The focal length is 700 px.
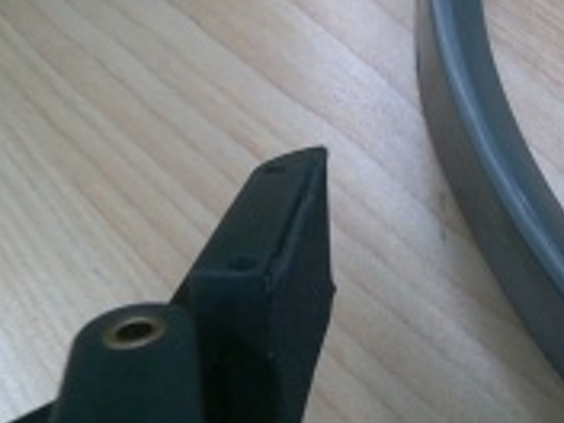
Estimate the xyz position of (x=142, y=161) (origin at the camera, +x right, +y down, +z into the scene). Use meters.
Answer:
(-0.027, -0.010, 0.149)

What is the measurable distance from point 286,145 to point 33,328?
0.06 metres

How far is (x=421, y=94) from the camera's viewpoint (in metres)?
0.14

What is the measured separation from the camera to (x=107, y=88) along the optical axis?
0.16 metres

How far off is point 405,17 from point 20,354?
10.2 centimetres

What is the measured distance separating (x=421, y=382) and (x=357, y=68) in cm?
6.9

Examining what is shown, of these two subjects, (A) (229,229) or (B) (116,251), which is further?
(B) (116,251)

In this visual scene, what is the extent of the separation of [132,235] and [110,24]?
0.06 metres

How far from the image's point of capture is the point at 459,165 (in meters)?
0.12

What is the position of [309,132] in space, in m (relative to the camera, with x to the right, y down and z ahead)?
(0.006, -0.016, 0.146)

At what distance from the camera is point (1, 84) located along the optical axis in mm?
163

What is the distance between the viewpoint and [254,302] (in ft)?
0.23

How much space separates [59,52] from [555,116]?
0.11 metres

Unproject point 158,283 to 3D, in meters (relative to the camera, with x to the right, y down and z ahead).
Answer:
(-0.021, 0.013, 0.136)

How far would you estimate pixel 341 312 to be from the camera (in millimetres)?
129

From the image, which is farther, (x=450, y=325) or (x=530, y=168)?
(x=450, y=325)

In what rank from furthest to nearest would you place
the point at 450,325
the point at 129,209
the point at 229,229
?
the point at 129,209, the point at 450,325, the point at 229,229

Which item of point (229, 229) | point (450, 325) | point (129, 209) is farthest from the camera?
point (129, 209)

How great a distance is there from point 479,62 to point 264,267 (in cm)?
5.9

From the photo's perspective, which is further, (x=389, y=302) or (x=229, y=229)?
(x=389, y=302)

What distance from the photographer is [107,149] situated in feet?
0.50

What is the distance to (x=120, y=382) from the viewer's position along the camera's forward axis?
6.3 centimetres

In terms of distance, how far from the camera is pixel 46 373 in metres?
0.13
